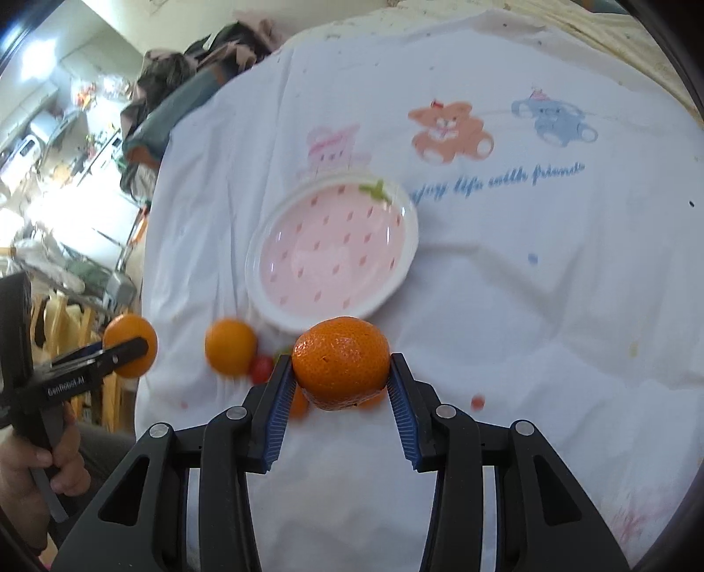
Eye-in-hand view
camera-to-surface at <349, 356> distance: 99 millimetres
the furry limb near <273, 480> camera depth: Not visible
